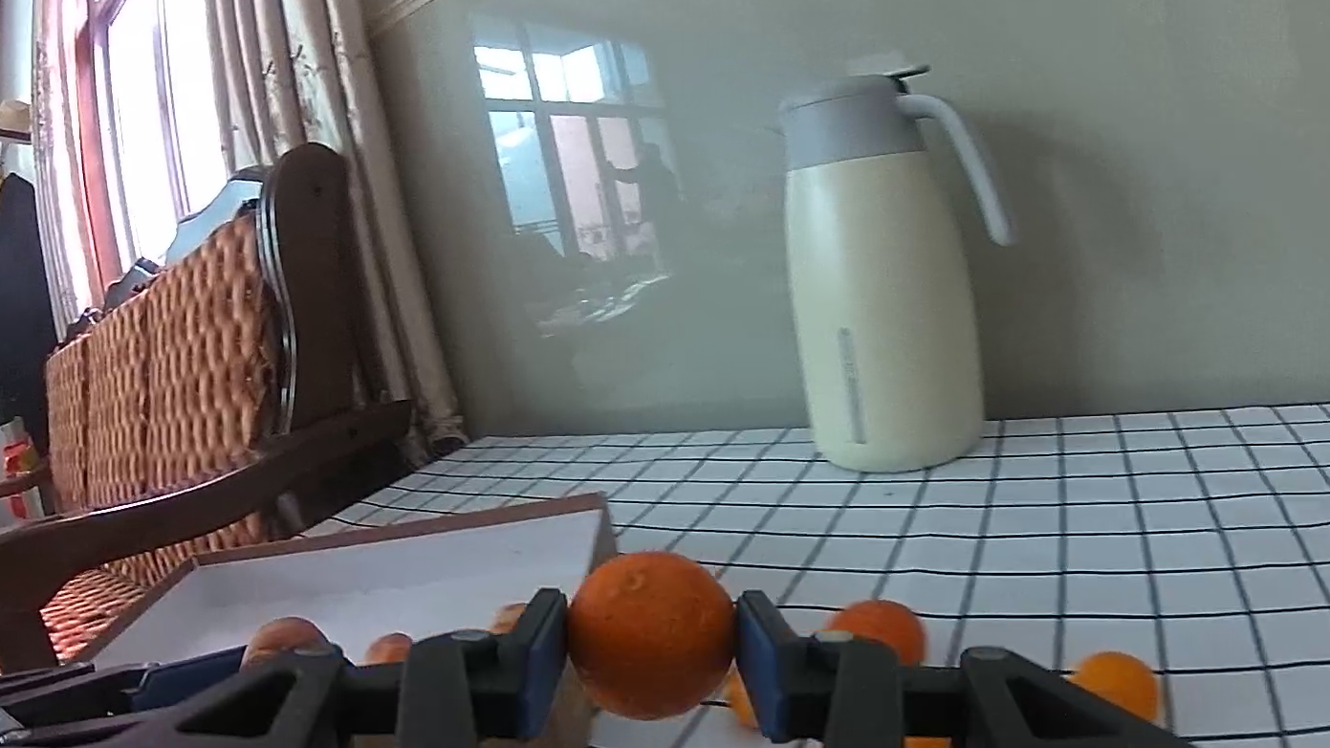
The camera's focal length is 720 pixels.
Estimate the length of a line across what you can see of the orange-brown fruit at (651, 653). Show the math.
True span ≈ 3.2 cm
Edge pixels: (651, 552), (651, 718)
Apparent span = 718 - 552 = 166 px
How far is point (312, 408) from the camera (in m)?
0.744
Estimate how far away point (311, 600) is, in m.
0.452
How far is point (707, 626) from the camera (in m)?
0.125
